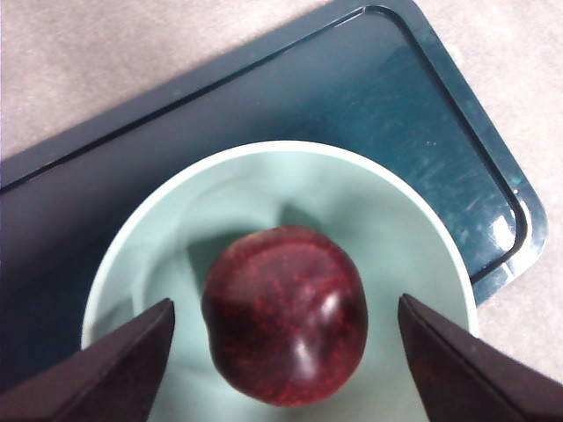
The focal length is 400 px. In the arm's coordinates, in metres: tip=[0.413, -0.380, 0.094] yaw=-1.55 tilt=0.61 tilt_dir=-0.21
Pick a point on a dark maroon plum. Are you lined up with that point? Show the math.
Dark maroon plum: pixel (286, 314)
Where the gripper would land, going straight down: (291, 307)
Offset right in the image ≈ -0.002 m
Offset up in the image ≈ -0.002 m
Image right, in the arm's axes = (cos(yaw), sin(yaw)) = (cos(-1.55), sin(-1.55)) = (0.021, -1.000)
Image up, in the arm's axes = (-sin(yaw), cos(yaw)) = (1.000, 0.021)
Move = offset right × image right + offset up × image up = -0.002 × (0.021, -1.000) + (-0.002) × (1.000, 0.021) = (-0.002, 0.002) m
Target = tip + move = (0.413, -0.380) + (-0.002, 0.002) = (0.411, -0.378) m
Length of the move = √((-0.002)² + 0.002²) = 0.003 m
Lined up (within 0.02 m)? 0.003 < 0.02, so yes
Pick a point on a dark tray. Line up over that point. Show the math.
Dark tray: pixel (352, 105)
Where the gripper would land, going straight down: (291, 307)
Offset right in the image ≈ 0.040 m
Offset up in the image ≈ 0.097 m
Image right, in the arm's axes = (cos(yaw), sin(yaw)) = (cos(-1.55), sin(-1.55)) = (0.021, -1.000)
Image up, in the arm's axes = (-sin(yaw), cos(yaw)) = (1.000, 0.021)
Move = offset right × image right + offset up × image up = 0.040 × (0.021, -1.000) + 0.097 × (1.000, 0.021) = (0.098, -0.038) m
Target = tip + move = (0.413, -0.380) + (0.098, -0.038) = (0.511, -0.418) m
Length of the move = √(0.098² + (-0.038)²) = 0.105 m
Lined up before the move (within 0.02 m)? 0.105 ≥ 0.02, so no
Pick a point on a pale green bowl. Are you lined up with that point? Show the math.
Pale green bowl: pixel (413, 229)
Where the gripper would land, going straight down: (291, 307)
Offset right in the image ≈ 0.051 m
Offset up in the image ≈ 0.028 m
Image right, in the arm's axes = (cos(yaw), sin(yaw)) = (cos(-1.55), sin(-1.55)) = (0.021, -1.000)
Image up, in the arm's axes = (-sin(yaw), cos(yaw)) = (1.000, 0.021)
Move = offset right × image right + offset up × image up = 0.051 × (0.021, -1.000) + 0.028 × (1.000, 0.021) = (0.029, -0.050) m
Target = tip + move = (0.413, -0.380) + (0.029, -0.050) = (0.442, -0.430) m
Length of the move = √(0.029² + (-0.050)²) = 0.058 m
Lined up (within 0.02 m)? 0.058 ≥ 0.02, so no
